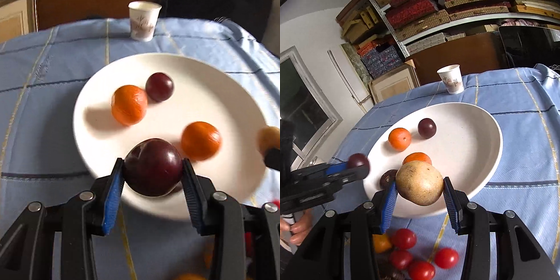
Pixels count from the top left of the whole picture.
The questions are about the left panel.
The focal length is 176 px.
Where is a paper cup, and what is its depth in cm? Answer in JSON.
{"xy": [144, 21], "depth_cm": 33.8}
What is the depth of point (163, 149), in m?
0.105
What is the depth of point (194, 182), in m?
0.089
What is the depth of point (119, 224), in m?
0.151
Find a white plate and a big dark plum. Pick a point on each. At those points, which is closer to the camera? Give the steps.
White plate: at (212, 75), depth ≈ 28.2 cm
Big dark plum: at (154, 167), depth ≈ 9.9 cm
Compare the depths: 9.9 < 28.2
Closer: big dark plum
